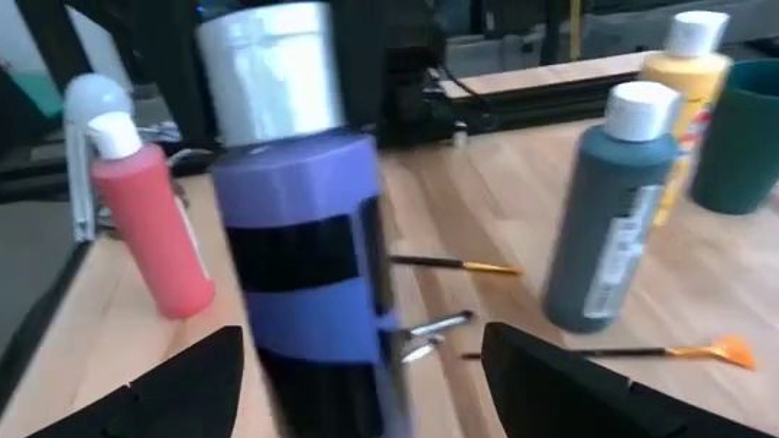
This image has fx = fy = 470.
To get the white-capped blue bottle at (627, 146) to the small yellow-and-orange bottle at (688, 67), which way does it have to go in the frame: down or up?

Up

Hey, in this wrist-cam shot, is the white cap at (698, 26) down or up from the white-capped blue bottle at (627, 146)?

Up

